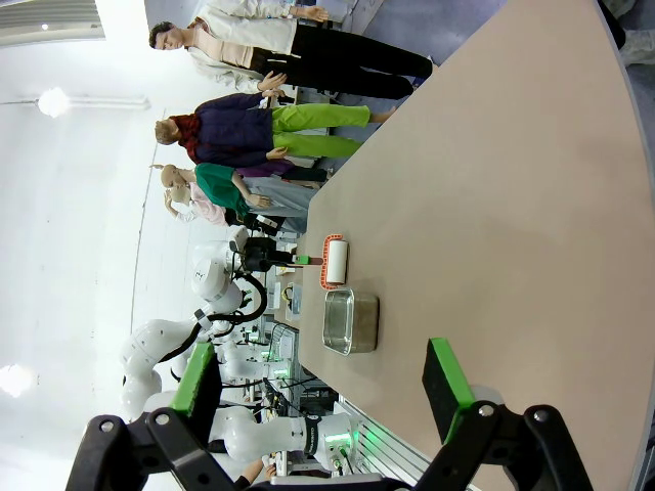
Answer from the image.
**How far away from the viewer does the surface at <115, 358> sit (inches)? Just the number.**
152.1

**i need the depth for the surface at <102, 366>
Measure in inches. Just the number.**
150.2

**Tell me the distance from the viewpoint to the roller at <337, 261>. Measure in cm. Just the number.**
87.5

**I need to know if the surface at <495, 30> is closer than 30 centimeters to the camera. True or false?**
false

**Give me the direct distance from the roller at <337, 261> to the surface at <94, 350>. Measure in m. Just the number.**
4.251

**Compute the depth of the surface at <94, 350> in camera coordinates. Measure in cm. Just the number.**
378.8

